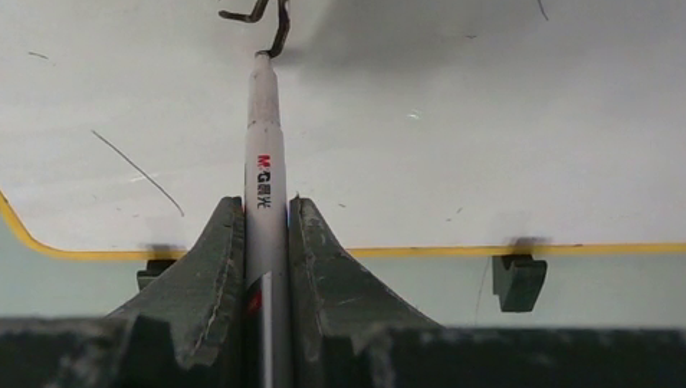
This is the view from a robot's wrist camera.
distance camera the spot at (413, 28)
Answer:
Approximately 16.9 centimetres
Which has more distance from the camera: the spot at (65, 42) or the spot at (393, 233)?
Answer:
The spot at (393, 233)
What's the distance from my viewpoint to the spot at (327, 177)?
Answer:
Approximately 22.1 centimetres
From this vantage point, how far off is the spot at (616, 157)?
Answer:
Approximately 21.9 centimetres
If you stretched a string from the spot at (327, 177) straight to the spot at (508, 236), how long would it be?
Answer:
Approximately 8.2 centimetres
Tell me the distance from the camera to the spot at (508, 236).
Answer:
Approximately 25.6 centimetres
